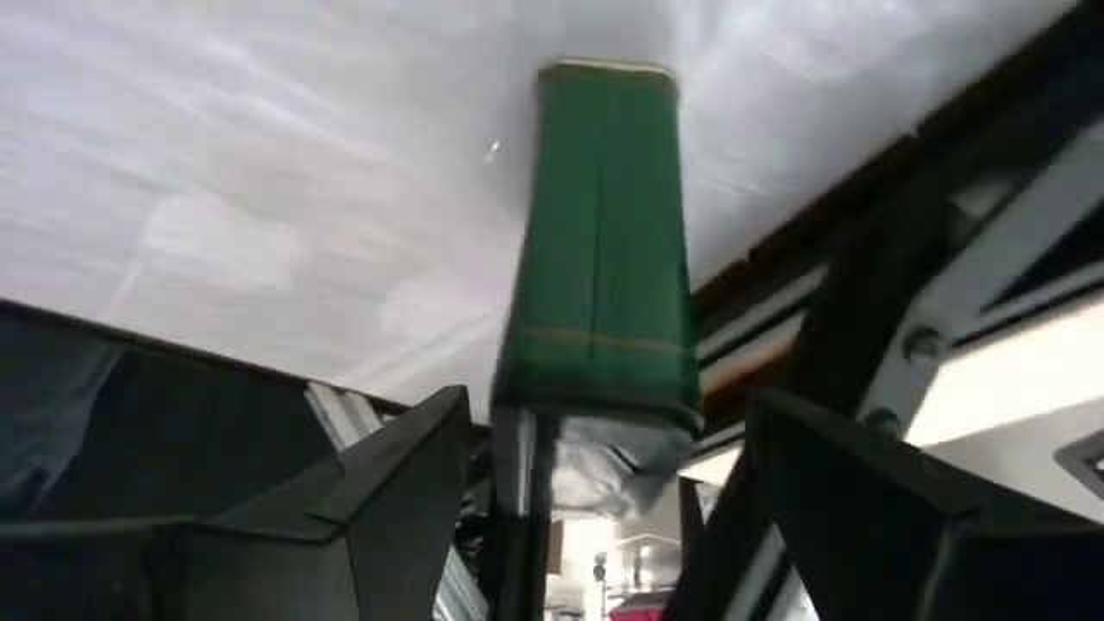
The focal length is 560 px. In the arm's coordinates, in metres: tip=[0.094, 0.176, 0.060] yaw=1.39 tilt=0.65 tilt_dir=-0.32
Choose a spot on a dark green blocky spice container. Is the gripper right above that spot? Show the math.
Dark green blocky spice container: pixel (595, 395)
Where the gripper would land: (613, 406)
Gap right in the image ≈ -0.004 m
Gap up in the image ≈ 0.025 m
Image right, in the arm's axes = (cos(yaw), sin(yaw)) = (cos(1.39), sin(1.39)) = (0.180, 0.984)
Image up, in the arm's axes = (-sin(yaw), cos(yaw)) = (-0.984, 0.180)
Move = gap right * image right + gap up * image up = -0.004 * (0.180, 0.984) + 0.025 * (-0.984, 0.180) = (-0.025, 0.001) m
New position = tip + move = (0.094, 0.176) + (-0.025, 0.001) = (0.069, 0.177) m
Distance to move = sqrt((-0.025)^2 + 0.001^2) = 0.025 m
Lined up (within 0.02 m)? 0.025 >= 0.02, so no
